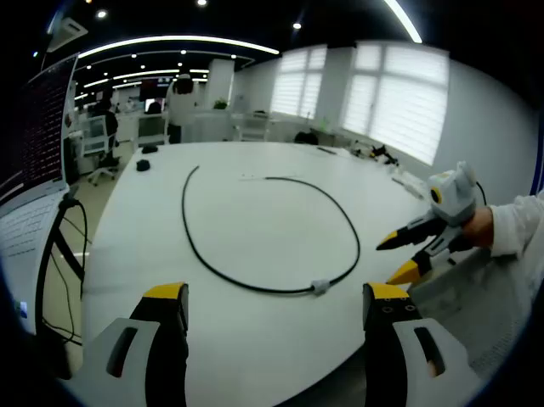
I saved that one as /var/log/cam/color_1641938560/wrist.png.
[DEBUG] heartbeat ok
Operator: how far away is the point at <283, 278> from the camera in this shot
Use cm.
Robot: 29.2
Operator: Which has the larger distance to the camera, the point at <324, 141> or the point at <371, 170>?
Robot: point at <324, 141>
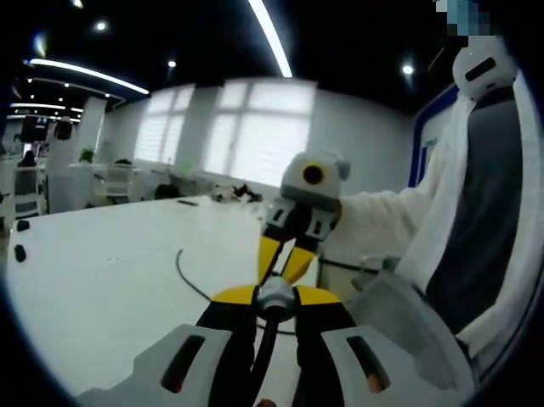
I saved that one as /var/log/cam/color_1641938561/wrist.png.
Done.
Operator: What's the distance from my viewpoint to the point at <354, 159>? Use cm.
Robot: 227.0
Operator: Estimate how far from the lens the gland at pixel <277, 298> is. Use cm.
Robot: 8.5
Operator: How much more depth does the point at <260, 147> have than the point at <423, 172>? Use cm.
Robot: 79.3
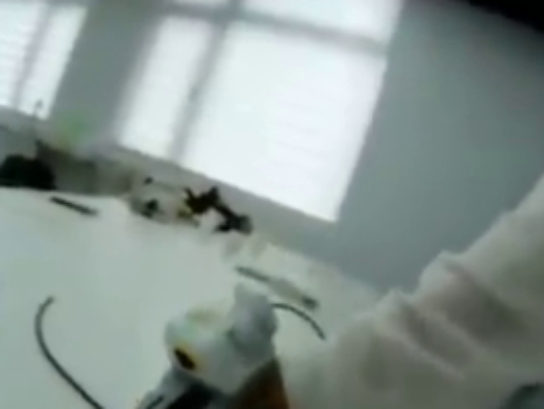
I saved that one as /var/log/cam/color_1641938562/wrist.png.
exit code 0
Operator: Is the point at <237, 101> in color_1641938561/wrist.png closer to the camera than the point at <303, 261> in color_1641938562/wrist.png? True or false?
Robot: false
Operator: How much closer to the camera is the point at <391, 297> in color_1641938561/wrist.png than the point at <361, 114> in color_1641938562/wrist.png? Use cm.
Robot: 230.1
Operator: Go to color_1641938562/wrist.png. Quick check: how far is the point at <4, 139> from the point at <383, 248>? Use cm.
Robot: 215.0
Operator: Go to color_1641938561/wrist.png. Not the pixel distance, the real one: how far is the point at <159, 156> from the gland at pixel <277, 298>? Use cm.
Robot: 384.5
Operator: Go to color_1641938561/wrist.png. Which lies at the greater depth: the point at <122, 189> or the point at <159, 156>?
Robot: point at <159, 156>
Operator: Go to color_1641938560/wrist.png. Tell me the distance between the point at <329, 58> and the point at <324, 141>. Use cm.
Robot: 181.1
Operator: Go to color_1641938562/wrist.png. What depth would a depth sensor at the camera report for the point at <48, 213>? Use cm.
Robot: 113.9
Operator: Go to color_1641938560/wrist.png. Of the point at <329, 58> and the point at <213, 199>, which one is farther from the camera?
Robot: point at <329, 58>
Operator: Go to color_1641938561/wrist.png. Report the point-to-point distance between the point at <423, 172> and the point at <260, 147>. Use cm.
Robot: 236.7
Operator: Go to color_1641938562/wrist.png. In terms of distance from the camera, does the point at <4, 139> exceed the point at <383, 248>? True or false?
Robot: false
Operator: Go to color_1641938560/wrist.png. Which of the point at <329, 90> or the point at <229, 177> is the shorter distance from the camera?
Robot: point at <229, 177>
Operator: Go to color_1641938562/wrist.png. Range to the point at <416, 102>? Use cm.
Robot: 244.8
